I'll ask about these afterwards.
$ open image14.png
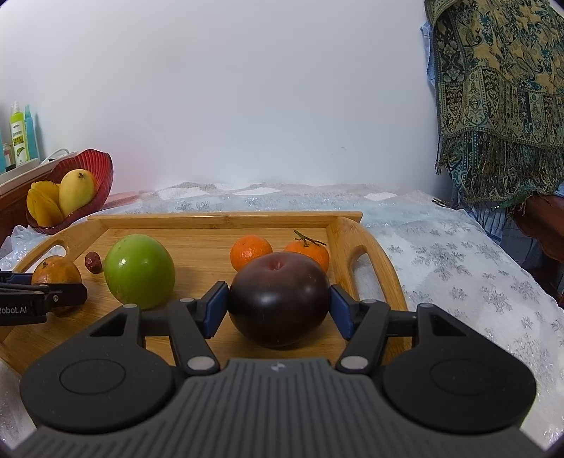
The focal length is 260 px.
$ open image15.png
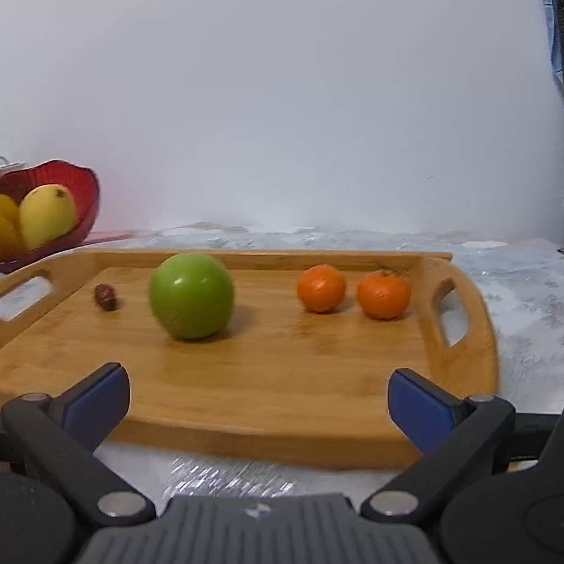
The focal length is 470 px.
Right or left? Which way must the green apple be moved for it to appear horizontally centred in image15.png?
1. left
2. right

2

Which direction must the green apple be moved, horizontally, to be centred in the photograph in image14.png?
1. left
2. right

2

